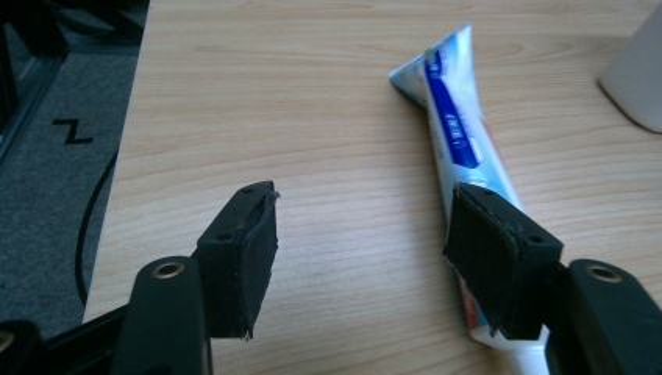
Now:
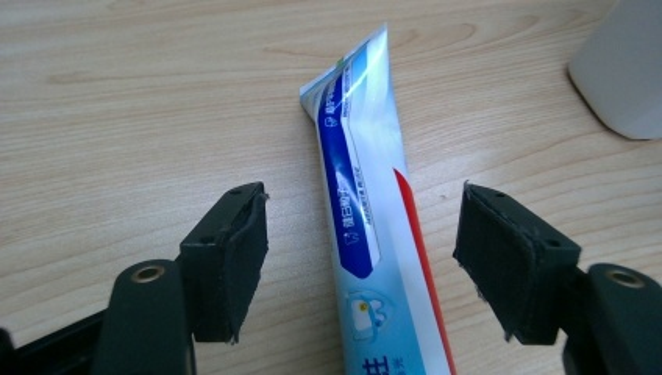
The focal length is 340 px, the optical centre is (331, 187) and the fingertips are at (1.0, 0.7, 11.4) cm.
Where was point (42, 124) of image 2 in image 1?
[193, 76]
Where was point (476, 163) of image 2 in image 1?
[531, 136]
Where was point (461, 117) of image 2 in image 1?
[516, 105]
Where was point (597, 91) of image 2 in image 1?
[625, 92]
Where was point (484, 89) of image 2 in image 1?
[534, 88]
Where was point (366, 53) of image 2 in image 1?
[455, 39]
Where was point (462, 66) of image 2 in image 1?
[514, 71]
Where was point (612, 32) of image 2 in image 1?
[636, 46]
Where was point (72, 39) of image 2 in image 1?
[212, 24]
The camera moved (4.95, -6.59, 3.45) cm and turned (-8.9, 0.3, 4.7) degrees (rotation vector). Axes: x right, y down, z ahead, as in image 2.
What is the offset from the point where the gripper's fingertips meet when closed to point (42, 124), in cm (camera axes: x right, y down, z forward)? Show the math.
Match in image 1: (193, 76)
Lens distortion: small
With the camera's turn undone = (193, 76) rotated by (8.9, -0.3, -4.7) degrees = (171, 27)
Shift in x = 171 - 42 = 129 px
Pixels from centre = 171 - 331 = -160 px
Depth = (focal length × move right - pixels from centre × move ahead) / shift = (340 × 4.95 - (-160) × 3.45) / 129 = (1683 - (-552)) / 129 = 2235 / 129 = 17.3 cm
Right of the camera = (x - centre x) × depth / focal length = (42 - 331) × 17.3 / 340 = -14.7 cm
Down from the camera = (y - centre y) × depth / focal length = (124 - 187) × 17.3 / 340 = -3.2 cm
Offset = (right, down, depth) - fingertips = (-14.7, -3.2, 17.3) - (1.0, 0.7, 11.4) = (-15.7, -3.9, 5.9) cm
Between the fingers? no
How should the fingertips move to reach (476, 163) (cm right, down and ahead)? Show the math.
Match in image 1: (531, 136)
Lens distortion: small
With the camera's turn undone = (531, 136) rotated by (8.9, -0.3, -4.7) degrees = (529, 63)
Shift in y = 63 - 163 = -100 px
Pixels from centre = 63 - 187 = -124 px
Depth = (focal length × move down - pixels from centre × move ahead) / shift = (340 × (-6.59) - (-124) × 3.45) / (-100) = (-2240.6 - (-427.8)) / (-100) = -1812.8 / (-100) = 18.1 cm
Right of the camera = (x - centre x) × depth / focal length = (476 - 331) × 18.1 / 340 = 7.7 cm
Down from the camera = (y - centre y) × depth / focal length = (163 - 187) × 18.1 / 340 = -1.3 cm
Offset = (right, down, depth) - fingertips = (7.7, -1.3, 18.1) - (1.0, 0.7, 11.4) = (6.7, -2.0, 6.7) cm
Between the fingers? no
